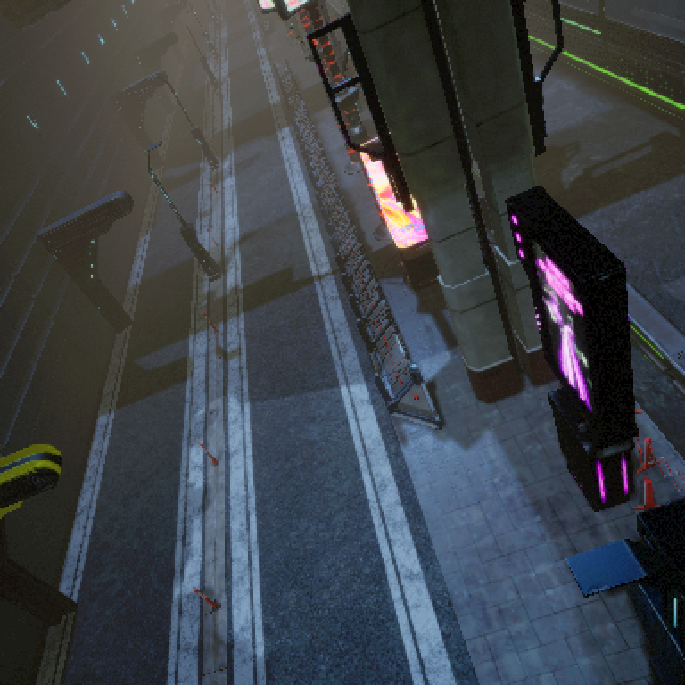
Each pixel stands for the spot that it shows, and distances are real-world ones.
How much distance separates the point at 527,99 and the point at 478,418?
6964mm

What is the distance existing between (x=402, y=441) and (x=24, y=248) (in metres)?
14.7

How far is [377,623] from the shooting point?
11.0m

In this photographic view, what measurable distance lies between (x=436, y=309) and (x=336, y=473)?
5.87 meters

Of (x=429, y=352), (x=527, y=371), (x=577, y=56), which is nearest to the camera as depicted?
(x=527, y=371)

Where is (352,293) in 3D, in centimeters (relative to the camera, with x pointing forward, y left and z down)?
(1801, -25, -153)

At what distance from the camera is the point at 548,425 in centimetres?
1281

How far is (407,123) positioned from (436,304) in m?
8.28

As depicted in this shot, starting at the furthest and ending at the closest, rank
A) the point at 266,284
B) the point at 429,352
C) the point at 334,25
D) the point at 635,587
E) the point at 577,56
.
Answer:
1. the point at 577,56
2. the point at 266,284
3. the point at 429,352
4. the point at 334,25
5. the point at 635,587

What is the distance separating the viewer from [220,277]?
2291cm

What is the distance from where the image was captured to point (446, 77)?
944cm

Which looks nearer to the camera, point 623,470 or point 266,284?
point 623,470

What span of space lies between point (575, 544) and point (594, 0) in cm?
2393

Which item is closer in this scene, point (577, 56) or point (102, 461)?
point (102, 461)

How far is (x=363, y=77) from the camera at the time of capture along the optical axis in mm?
9028

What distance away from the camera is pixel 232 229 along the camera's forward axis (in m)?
25.9

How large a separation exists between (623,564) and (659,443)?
775cm

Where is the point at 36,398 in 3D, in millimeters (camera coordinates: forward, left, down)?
(16369, 9136, 1676)

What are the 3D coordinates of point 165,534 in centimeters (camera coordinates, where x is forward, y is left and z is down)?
(1439, 461, 496)

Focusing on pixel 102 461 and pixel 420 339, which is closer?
pixel 420 339

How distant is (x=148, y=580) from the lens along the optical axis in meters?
13.5

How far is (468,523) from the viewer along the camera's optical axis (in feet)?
38.7

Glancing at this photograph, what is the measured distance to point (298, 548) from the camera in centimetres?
1273
